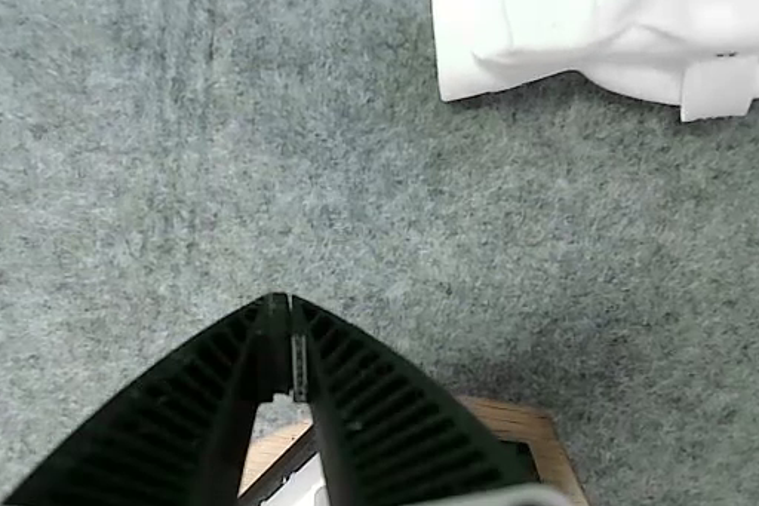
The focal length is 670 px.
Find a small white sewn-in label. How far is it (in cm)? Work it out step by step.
Location: (719, 83)
Edges: (682, 88), (753, 88)
Span in the image = 753 − 682 = 71 px
True span ≈ 1.8 cm
Depth = focal length × true span / span in the image = 670 × 1.8 / 71 = 17.0 cm
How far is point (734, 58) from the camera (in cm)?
16.0
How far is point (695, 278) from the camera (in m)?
0.191
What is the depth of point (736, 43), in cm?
15.7
